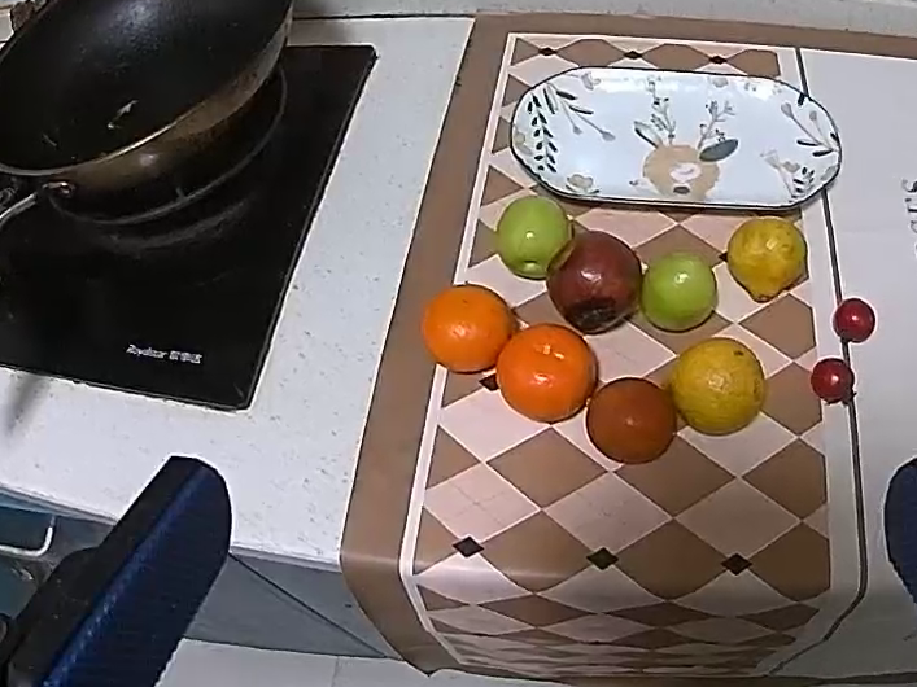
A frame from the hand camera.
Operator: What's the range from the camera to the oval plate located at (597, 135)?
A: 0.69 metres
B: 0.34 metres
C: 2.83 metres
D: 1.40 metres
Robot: A: 0.69 metres
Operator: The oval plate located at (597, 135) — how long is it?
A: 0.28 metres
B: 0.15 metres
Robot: A: 0.28 metres
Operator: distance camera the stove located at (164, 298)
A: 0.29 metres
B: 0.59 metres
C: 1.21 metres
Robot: B: 0.59 metres
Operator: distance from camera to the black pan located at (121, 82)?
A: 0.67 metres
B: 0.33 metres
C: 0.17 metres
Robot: A: 0.67 metres
